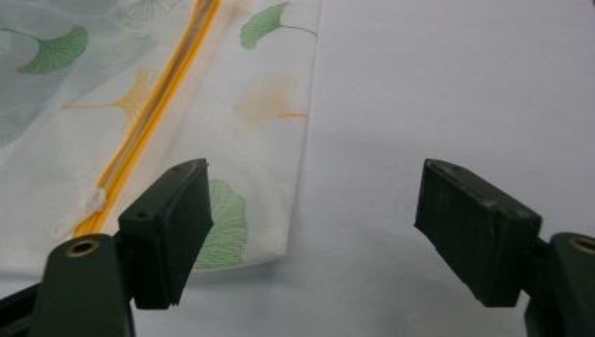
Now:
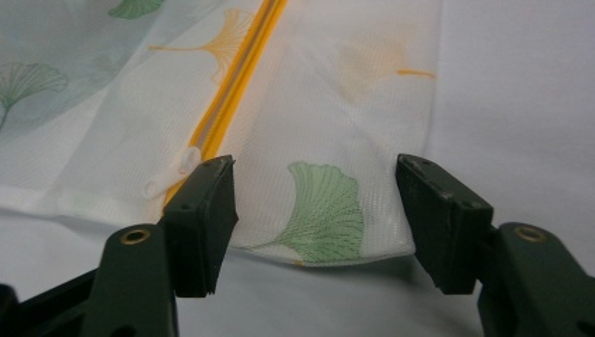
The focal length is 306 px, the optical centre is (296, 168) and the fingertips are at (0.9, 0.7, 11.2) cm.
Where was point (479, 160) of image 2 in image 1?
[343, 181]
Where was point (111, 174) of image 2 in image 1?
[17, 226]
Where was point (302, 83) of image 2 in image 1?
[205, 129]
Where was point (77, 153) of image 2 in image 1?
out of view
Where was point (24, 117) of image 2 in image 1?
out of view
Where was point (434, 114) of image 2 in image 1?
[305, 145]
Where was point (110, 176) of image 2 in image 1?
[15, 227]
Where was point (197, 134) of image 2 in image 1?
[104, 177]
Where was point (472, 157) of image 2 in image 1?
[338, 180]
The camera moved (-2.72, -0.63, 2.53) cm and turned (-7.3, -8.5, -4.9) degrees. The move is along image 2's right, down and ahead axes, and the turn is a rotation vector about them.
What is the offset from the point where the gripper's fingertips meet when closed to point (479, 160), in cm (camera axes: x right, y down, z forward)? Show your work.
Match in image 1: (343, 181)
Lens distortion: small
Without the rotation = (343, 181) rotated by (7.3, 8.5, 4.9) degrees = (391, 148)
Disparity in x = 391 - 479 = -88 px
Pixels from centre = 391 - 296 = 95 px
Depth = (focal length × move right - pixels from centre × move ahead) / disparity = (306 × (-2.72) - 95 × 2.53) / (-88) = (-832.32 - 240.35) / (-88) = -1072.67 / (-88) = 12.2 cm
Right of the camera = (x - centre x) × depth / focal length = (479 - 296) × 12.2 / 306 = 7.3 cm
Down from the camera = (y - centre y) × depth / focal length = (160 - 168) × 12.2 / 306 = -0.3 cm
Offset = (right, down, depth) - fingertips = (7.3, -0.3, 12.2) - (0.9, 0.7, 11.2) = (6.4, -1.0, 1.0) cm
Would the fingertips close on that exact spot? no
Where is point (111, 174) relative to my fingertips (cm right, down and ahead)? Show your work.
Match in image 1: (17, 226)
Lens distortion: small
Without the rotation = (17, 226) rotated by (7.3, 8.5, 4.9) degrees = (91, 163)
Disparity in x = 91 - 111 = -20 px
Pixels from centre = 91 - 296 = -205 px
Depth = (focal length × move right - pixels from centre × move ahead) / disparity = (306 × (-2.72) - (-205) × 2.53) / (-20) = (-832.32 - (-518.65)) / (-20) = -313.67 / (-20) = 15.7 cm
Right of the camera = (x - centre x) × depth / focal length = (111 - 296) × 15.7 / 306 = -9.5 cm
Down from the camera = (y - centre y) × depth / focal length = (174 - 168) × 15.7 / 306 = 0.3 cm
Offset = (right, down, depth) - fingertips = (-9.5, 0.3, 15.7) - (0.9, 0.7, 11.2) = (-10.4, -0.4, 4.5) cm
Would the fingertips close on that exact spot? no
